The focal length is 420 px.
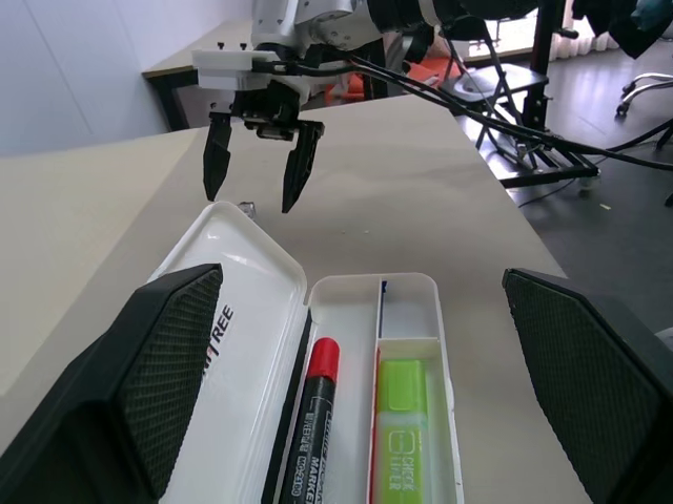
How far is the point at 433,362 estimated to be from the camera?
235mm

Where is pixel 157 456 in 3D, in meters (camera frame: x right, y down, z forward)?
(-0.029, 0.033, 0.067)

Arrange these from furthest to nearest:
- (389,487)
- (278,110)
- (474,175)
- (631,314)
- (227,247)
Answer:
(474,175) → (278,110) → (227,247) → (389,487) → (631,314)

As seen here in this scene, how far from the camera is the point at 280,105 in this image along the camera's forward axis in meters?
0.335

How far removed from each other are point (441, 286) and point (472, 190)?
143mm

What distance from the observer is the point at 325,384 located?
0.743ft

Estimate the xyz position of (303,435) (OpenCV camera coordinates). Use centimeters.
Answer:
(-1.5, 8.8, 20.1)

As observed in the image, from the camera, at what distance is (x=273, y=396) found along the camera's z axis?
0.225 m

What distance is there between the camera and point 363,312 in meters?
0.285

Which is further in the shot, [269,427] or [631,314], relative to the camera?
[269,427]

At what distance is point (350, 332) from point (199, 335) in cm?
19.3

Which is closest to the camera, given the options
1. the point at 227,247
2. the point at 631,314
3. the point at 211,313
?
the point at 631,314

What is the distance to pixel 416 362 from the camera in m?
0.229

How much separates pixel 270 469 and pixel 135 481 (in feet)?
0.493

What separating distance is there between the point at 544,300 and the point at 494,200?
315mm

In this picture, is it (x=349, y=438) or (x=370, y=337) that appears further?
(x=370, y=337)

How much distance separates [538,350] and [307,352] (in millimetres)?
182

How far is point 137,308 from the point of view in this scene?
0.072m

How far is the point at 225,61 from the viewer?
28.7 cm

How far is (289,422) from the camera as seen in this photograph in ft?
0.709

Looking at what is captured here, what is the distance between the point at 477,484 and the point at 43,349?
1.046 ft

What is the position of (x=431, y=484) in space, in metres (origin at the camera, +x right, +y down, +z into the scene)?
(0.044, 0.105, 0.186)

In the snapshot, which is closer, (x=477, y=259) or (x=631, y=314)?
(x=631, y=314)
